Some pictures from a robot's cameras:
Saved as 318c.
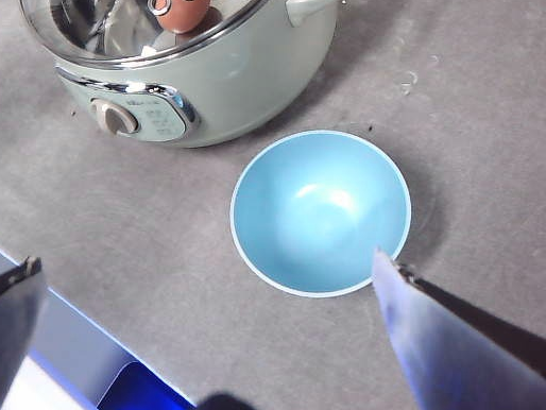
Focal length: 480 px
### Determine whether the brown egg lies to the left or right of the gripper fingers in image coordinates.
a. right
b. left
b

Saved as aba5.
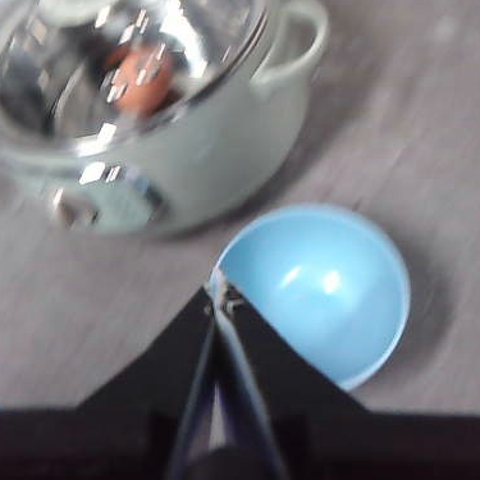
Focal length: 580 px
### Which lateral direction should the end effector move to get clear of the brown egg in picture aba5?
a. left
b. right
b

